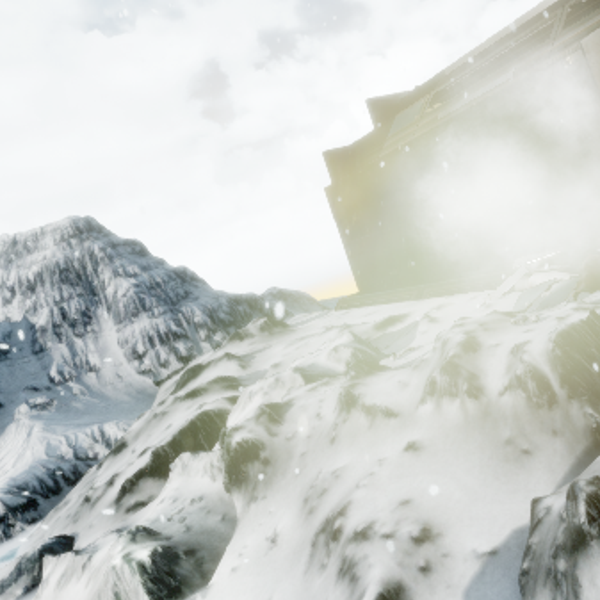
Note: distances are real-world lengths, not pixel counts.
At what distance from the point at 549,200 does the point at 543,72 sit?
1897 mm

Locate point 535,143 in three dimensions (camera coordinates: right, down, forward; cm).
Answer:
(350, -232, 783)

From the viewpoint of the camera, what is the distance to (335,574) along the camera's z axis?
423 cm

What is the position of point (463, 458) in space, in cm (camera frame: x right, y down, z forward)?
(125, 115, 440)

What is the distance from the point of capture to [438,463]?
451 centimetres

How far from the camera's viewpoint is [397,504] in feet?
14.0

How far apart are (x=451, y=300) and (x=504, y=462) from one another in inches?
213

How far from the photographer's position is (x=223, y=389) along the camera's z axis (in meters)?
9.23

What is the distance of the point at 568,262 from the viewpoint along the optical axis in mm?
7393

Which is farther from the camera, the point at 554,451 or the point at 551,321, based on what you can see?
the point at 551,321

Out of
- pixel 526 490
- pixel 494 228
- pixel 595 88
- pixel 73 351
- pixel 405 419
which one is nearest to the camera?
pixel 526 490

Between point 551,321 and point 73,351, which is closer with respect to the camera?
point 551,321

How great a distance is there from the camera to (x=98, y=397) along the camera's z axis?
13.4 metres

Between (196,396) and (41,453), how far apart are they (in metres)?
3.46

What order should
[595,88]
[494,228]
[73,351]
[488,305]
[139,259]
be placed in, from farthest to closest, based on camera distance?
[139,259], [73,351], [494,228], [488,305], [595,88]

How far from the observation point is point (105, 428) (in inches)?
447

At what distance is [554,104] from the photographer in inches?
293

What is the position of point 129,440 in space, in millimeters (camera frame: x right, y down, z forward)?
(-2424, 1943, 9324)

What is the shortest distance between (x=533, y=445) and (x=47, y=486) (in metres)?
8.23

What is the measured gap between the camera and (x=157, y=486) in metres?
7.65

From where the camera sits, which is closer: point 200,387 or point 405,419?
point 405,419

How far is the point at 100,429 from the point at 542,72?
9655mm

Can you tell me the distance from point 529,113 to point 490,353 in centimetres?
464
